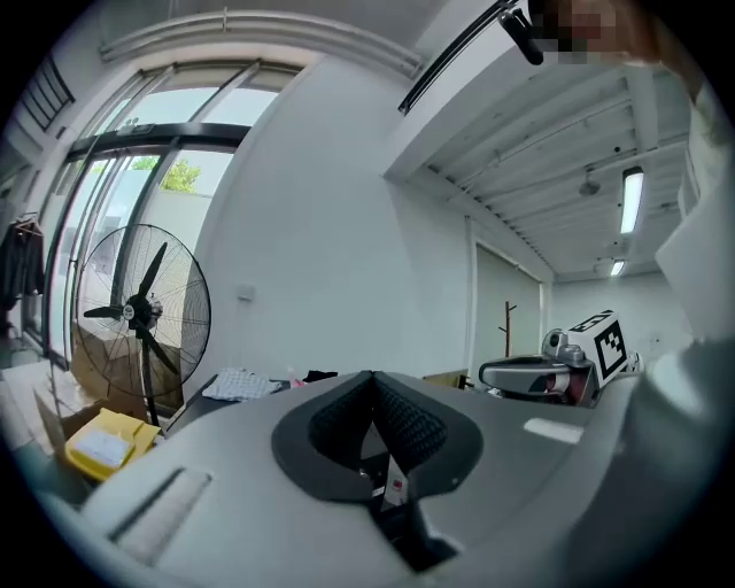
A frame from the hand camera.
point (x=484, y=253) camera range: 205.9 centimetres
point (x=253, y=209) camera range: 87.6 centimetres
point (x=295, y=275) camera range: 96.8 centimetres
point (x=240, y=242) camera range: 84.5 centimetres
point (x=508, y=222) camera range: 195.9 centimetres
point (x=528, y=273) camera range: 275.8 centimetres
